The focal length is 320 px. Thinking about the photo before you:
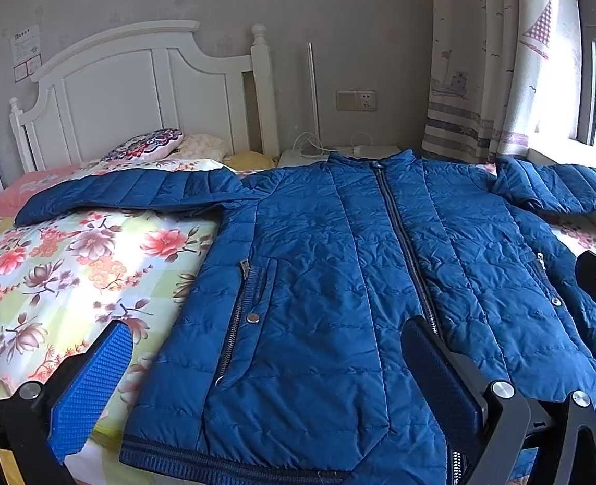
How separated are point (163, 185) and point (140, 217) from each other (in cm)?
10.4

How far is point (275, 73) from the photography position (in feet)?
4.069

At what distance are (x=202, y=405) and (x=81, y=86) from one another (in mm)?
1671

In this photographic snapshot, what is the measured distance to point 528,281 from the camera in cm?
31.6

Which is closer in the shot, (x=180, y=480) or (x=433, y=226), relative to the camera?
(x=180, y=480)

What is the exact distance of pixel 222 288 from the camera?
14.01 inches

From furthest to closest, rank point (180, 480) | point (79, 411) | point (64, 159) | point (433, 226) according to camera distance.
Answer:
point (64, 159), point (433, 226), point (180, 480), point (79, 411)

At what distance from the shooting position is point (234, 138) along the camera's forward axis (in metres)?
1.358

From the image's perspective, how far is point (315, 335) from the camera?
0.945 ft

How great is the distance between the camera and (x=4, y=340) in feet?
0.831

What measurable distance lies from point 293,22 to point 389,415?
138.8cm

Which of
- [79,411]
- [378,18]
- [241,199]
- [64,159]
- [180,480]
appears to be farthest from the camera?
[64,159]

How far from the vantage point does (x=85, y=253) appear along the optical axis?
391 mm

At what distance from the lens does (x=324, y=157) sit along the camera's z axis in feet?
4.117

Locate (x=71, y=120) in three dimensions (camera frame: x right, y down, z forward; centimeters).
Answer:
(-118.0, -64.1, 130.1)

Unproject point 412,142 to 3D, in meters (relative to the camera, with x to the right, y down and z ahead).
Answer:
(0.534, -0.454, 1.373)

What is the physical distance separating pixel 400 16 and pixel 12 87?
7.118ft

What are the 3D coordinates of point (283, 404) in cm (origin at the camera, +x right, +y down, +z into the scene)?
(-0.9, 12.5, 22.6)

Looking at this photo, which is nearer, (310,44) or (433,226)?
(433,226)

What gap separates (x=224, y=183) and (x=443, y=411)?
54.4cm

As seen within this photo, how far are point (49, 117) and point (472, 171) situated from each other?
1.934m

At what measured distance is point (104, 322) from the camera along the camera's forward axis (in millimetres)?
330

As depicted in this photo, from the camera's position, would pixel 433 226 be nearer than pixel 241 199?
Yes
